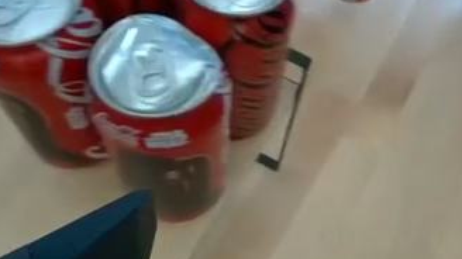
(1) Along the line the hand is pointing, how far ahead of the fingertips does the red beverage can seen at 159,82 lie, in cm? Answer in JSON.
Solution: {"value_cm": 8.6}
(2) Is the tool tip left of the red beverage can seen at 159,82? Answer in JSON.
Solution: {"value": false}
